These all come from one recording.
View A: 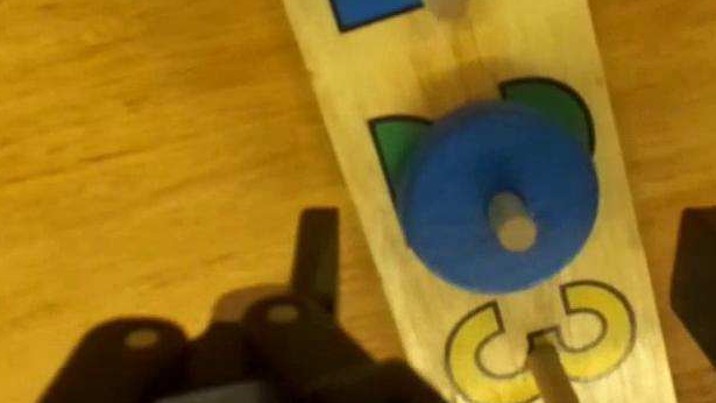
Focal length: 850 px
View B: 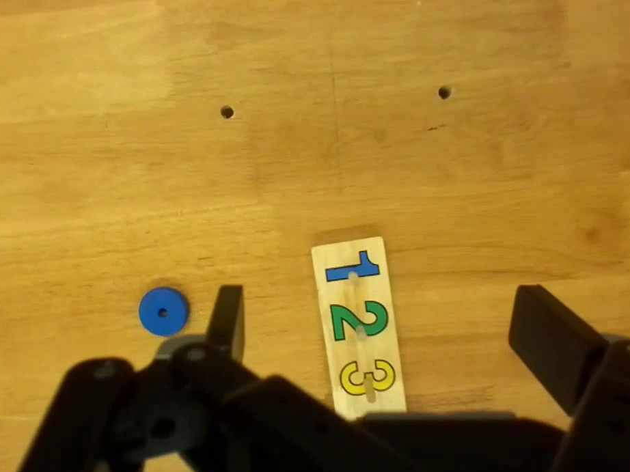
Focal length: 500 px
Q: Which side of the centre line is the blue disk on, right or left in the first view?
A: Right
